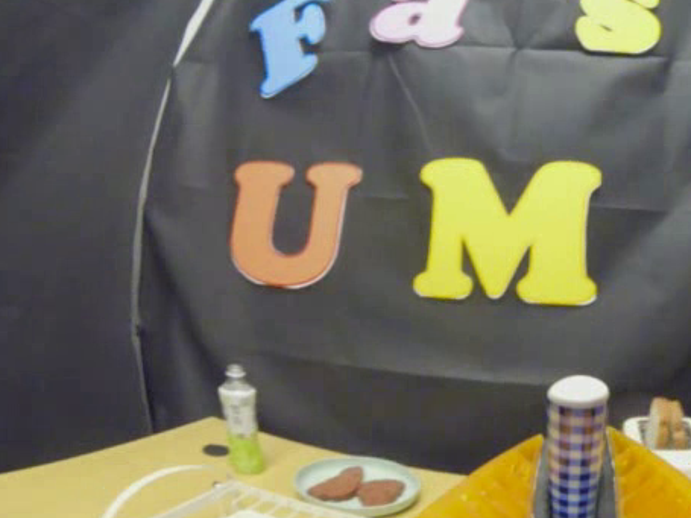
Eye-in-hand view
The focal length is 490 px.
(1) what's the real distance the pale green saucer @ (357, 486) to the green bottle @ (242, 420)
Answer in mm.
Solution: 216
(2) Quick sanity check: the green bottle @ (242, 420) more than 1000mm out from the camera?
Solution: No.
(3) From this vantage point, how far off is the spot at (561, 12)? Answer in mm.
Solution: 869
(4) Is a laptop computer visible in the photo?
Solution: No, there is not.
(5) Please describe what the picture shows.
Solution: The picture shows colourful letters on a dark backdrop behind a table that holds a bottle containing green liquid, a plate with two brown items, and a checkered object with a white top.
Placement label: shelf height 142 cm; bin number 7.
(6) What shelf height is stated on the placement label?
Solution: 142 cm
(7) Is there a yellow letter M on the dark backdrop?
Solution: Yes, there is.
